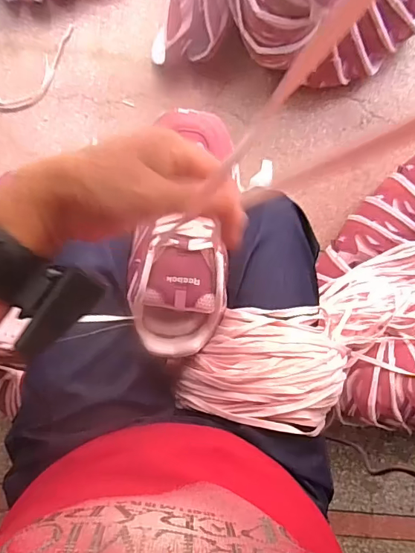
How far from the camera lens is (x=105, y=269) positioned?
50.5cm

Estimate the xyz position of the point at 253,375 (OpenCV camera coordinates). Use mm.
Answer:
(49, 111, 471)

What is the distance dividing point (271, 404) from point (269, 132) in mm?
698

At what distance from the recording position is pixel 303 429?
47.3cm

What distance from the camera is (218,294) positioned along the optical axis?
0.494 m

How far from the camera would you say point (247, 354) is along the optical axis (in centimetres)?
48.2

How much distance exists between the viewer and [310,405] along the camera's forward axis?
0.472 metres

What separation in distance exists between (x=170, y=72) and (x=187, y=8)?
0.345ft

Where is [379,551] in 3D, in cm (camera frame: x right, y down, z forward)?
(39.2, 63.1, 93.3)

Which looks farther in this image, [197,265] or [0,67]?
[0,67]

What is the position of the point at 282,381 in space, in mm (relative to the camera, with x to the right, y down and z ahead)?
(80, 117, 470)

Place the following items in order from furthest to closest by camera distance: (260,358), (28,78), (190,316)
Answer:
(28,78) > (190,316) > (260,358)

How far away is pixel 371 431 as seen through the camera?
0.932 meters

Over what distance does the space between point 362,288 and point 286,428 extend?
0.397 metres

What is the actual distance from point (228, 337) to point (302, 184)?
1.955 ft

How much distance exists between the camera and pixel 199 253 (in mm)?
497

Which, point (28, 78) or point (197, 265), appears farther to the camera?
point (28, 78)

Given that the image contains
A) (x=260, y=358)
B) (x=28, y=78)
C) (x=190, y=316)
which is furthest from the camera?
(x=28, y=78)

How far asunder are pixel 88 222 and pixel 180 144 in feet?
0.238

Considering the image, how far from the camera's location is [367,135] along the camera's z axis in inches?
39.82

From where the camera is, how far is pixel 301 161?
3.353 feet

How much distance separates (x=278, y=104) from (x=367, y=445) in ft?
2.386
